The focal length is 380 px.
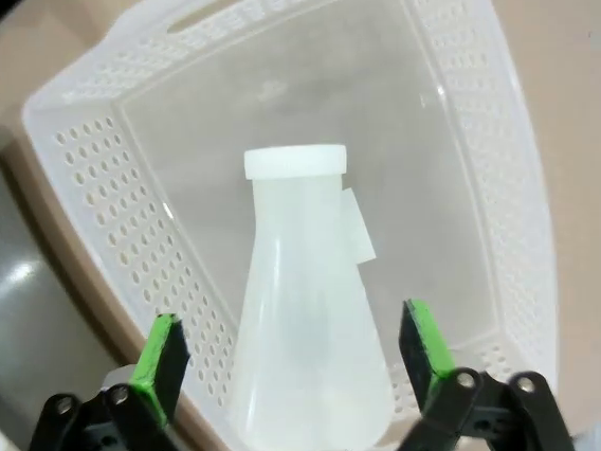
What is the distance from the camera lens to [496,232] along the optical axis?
0.219 meters

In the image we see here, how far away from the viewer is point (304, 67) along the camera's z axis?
205mm

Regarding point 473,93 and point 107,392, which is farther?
point 473,93

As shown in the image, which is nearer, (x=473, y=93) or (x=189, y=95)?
(x=473, y=93)

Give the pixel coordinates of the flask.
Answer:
[302, 241]

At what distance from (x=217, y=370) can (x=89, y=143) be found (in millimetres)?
157

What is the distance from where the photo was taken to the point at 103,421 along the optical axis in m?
0.089

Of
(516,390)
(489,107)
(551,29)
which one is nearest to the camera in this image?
(516,390)

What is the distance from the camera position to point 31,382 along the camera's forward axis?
308 mm

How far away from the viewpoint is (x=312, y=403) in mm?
189

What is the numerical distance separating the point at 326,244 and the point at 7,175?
0.239 meters

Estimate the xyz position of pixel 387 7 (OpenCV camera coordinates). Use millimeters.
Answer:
(51, -123, 191)

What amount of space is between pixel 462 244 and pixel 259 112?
0.154 meters

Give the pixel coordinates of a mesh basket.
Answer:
(86, 125)

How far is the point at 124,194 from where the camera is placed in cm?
20.3

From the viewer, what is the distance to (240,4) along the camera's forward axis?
15.6cm

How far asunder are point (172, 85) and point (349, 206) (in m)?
0.130

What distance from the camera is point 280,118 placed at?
0.216 m

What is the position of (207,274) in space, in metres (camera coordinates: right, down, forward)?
(-0.062, 0.033, 0.252)
